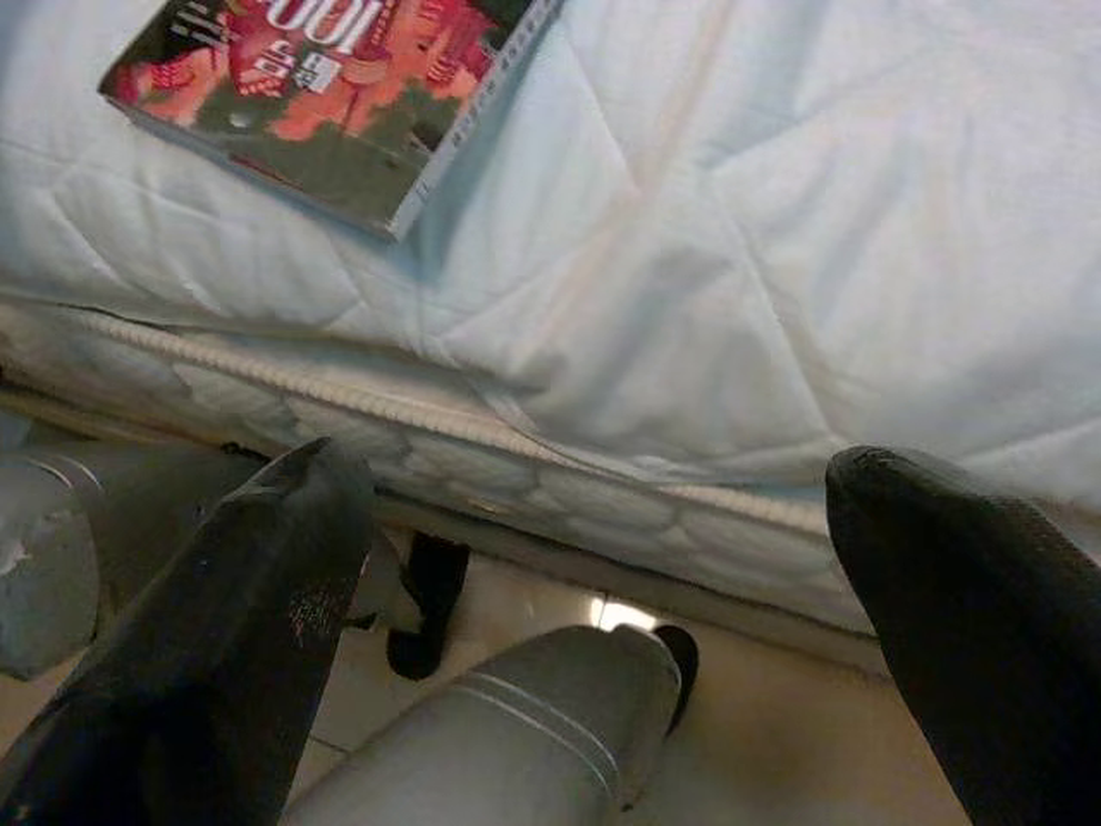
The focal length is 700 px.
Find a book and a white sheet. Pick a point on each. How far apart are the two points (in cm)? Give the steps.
Book: at (346, 102), depth ≈ 23.1 cm
White sheet: at (754, 236), depth ≈ 20.3 cm
Offset in the image plane ≈ 13.8 cm
Depth offset = 23.1 - 20.3 = 2.8 cm
Distance = √(offset in the image plane² + depth offset²) = √(13.8² + 2.8²) = 14.1 cm
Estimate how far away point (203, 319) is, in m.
0.296
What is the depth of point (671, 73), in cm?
21.3
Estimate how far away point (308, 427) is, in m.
0.361
